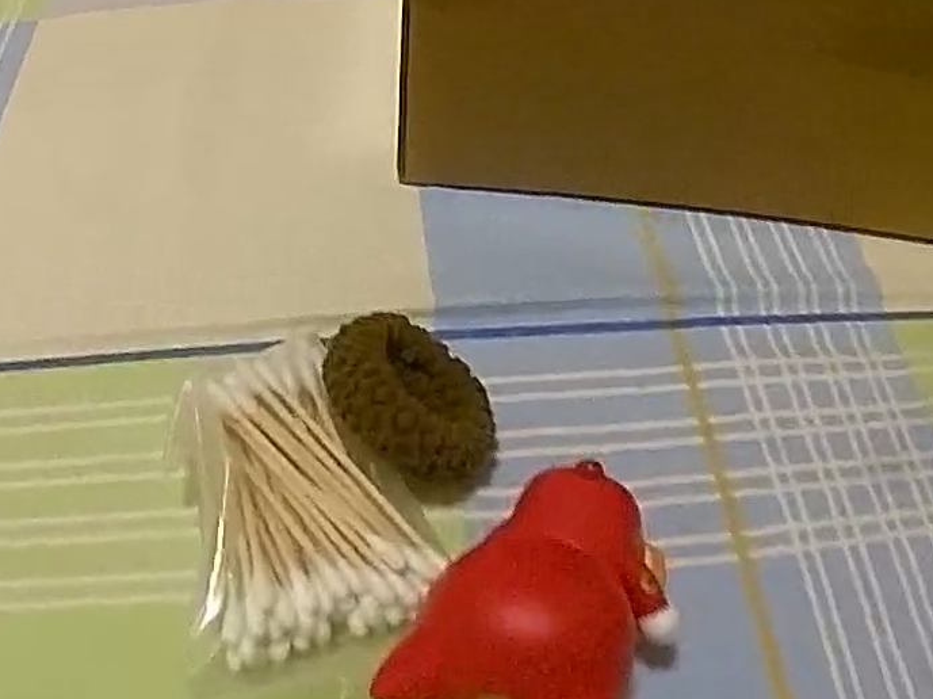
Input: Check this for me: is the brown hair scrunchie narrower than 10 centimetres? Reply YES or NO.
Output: YES.
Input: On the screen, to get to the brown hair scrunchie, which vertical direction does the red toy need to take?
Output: Up.
